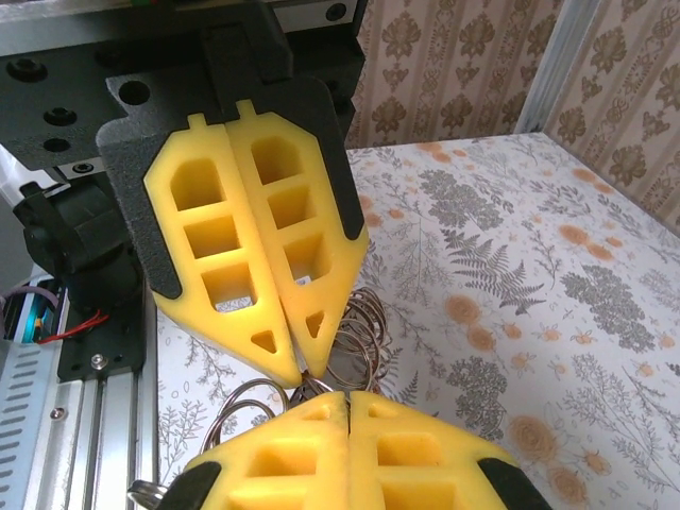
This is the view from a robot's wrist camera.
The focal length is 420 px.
- depth at the spot at pixel (249, 449): 6.7 cm
- real distance the spot at pixel (633, 405) to the spot at pixel (153, 138): 47.6 cm
- further back: the spot at pixel (633, 405) or the spot at pixel (245, 316): The spot at pixel (633, 405)
- range to the spot at pixel (13, 226): 50.3 cm
- camera range to the spot at pixel (153, 138): 8.6 cm
- the spot at pixel (13, 226) / the spot at pixel (320, 321) distance: 57.0 cm
- the spot at pixel (232, 23) z-depth: 9.2 cm
